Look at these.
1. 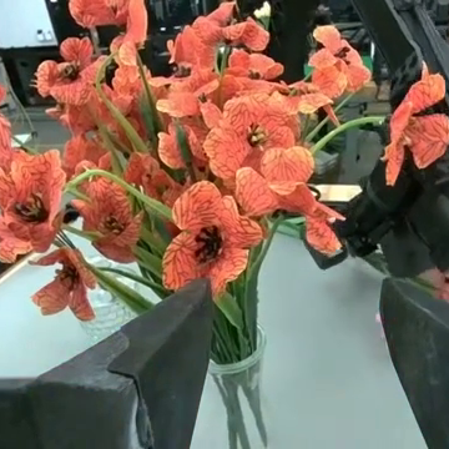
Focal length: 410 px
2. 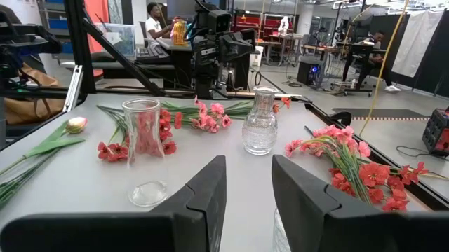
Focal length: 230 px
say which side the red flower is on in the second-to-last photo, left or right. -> Left
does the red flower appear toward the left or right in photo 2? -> Right
